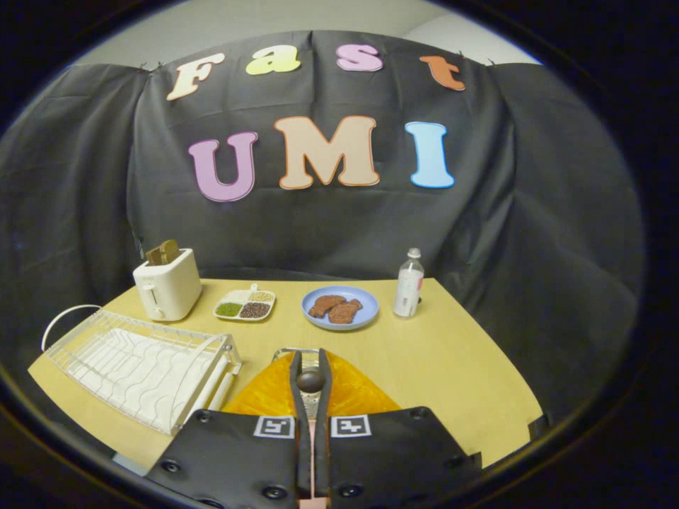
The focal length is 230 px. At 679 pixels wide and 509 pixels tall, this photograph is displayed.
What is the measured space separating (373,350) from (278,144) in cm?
77.4

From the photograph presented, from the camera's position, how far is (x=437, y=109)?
66.4 centimetres

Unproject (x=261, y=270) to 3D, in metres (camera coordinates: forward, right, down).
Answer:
(0.864, -0.303, 0.070)

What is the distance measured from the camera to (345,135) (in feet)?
2.31

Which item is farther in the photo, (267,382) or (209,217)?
(209,217)

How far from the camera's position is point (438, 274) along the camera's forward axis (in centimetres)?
86.8

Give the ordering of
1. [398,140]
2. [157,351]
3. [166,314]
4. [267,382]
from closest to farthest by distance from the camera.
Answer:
1. [267,382]
2. [157,351]
3. [166,314]
4. [398,140]

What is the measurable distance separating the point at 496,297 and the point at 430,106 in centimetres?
93.7

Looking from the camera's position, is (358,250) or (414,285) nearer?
(414,285)

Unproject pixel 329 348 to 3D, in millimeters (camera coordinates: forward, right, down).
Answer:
(457, -16, 230)

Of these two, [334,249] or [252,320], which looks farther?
[334,249]

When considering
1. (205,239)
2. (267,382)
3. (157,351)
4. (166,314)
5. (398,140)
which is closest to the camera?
(267,382)

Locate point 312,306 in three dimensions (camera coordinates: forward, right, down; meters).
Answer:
(0.605, -0.071, 0.160)

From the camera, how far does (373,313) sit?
0.57 metres

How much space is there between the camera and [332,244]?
83.7 cm

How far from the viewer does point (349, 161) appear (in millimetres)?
738

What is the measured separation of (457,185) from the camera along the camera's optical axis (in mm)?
754

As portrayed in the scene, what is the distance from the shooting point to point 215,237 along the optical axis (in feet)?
2.65

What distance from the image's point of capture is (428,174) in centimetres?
75.2

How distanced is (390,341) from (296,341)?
213 millimetres

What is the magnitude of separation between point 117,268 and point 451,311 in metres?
1.31

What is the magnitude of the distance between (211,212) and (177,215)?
167mm

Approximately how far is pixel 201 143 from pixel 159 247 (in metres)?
0.51
